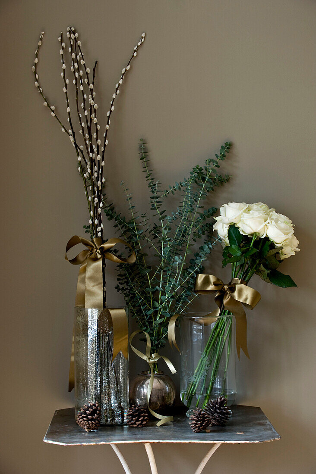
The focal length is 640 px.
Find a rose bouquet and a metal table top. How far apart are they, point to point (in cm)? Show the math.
Rose bouquet: at (247, 259), depth ≈ 139.5 cm
Metal table top: at (167, 433), depth ≈ 129.3 cm
Offset in the image plane ≈ 38.8 cm
Depth offset = 139.5 − 129.3 = 10.2 cm
Total distance = √(offset in the image plane² + depth offset²) = √(38.8² + 10.2²) = 40.1 cm
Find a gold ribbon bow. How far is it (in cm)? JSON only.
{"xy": [96, 289], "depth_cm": 137.3}
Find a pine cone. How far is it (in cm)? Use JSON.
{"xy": [218, 411], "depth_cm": 132.0}
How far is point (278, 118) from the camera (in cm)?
155.7
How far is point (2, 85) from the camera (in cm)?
153.8
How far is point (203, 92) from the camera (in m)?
1.564
